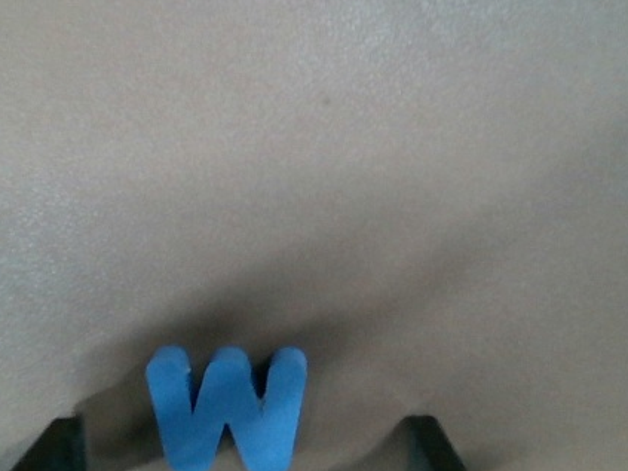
<question>how far left-right is the blue letter near column 262, row 422 relative to the hand</question>
<answer>Approximately 0.2 in right.</answer>
<question>Looking through the wrist camera, do I go up or down to face the blue letter near column 262, row 422 head-on?</question>
<answer>Direction: up.</answer>
